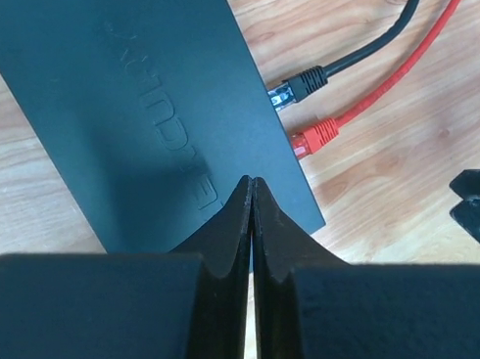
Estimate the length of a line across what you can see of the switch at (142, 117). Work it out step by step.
Real size ≈ 9.7 cm
Opposite edges: (51, 159), (255, 67)
Size in pixels = √((255 − 51)² + (159 − 67)²) = 224 px
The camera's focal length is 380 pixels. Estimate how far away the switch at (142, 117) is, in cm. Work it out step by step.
Distance from the camera = focal length × real size / size in pixels = 380 × 9.7 / 224 = 16.5 cm
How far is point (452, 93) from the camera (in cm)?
25.8
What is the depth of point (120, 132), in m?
0.162
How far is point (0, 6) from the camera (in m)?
0.144
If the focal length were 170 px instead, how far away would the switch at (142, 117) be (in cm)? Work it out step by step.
Distance from the camera = focal length × real size / size in pixels = 170 × 9.7 / 224 = 7.4 cm
